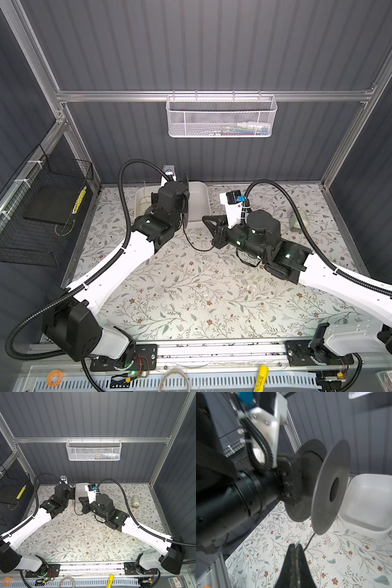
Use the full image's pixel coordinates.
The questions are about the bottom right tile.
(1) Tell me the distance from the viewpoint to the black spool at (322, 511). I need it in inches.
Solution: 8.6 inches
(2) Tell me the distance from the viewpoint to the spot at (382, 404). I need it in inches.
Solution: 14.2 inches
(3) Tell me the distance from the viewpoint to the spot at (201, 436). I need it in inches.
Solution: 3.1 inches
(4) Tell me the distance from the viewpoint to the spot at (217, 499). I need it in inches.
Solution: 4.3 inches
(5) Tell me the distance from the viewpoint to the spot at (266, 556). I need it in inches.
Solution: 19.0 inches
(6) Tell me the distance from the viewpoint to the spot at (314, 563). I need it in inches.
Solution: 15.1 inches
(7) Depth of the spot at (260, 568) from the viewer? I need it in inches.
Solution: 18.0 inches
